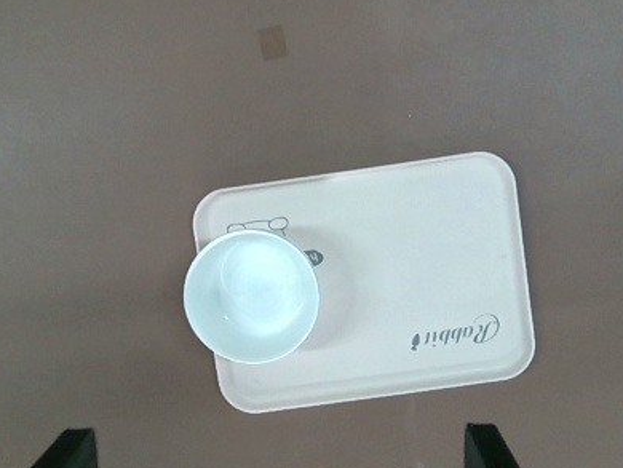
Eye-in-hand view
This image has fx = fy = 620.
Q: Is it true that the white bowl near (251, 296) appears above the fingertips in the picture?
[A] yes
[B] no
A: A
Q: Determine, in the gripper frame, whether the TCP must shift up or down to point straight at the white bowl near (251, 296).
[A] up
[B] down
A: B
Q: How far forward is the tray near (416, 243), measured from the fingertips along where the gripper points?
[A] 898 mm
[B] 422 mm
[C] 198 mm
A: B
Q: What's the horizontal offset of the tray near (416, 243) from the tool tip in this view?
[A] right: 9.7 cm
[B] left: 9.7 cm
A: A
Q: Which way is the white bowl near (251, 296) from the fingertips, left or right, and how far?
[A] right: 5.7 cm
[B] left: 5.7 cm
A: B
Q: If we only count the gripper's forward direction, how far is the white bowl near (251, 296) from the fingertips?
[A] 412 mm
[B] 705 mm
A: A
